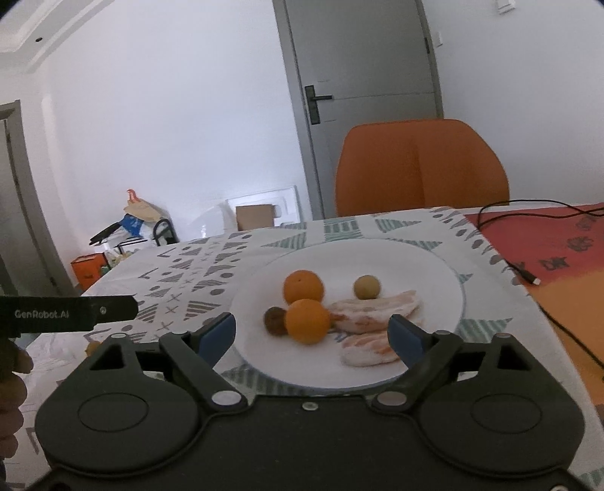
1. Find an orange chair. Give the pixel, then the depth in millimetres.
(421, 166), 702 millimetres
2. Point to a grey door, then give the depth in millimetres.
(362, 76), 1374 millimetres
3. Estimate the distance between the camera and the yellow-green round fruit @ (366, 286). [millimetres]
About 266 millimetres
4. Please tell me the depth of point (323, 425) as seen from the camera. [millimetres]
About 49 millimetres
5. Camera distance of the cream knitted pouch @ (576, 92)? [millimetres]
Not visible
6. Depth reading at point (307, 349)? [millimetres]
About 229 millimetres
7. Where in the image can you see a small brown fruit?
(275, 320)
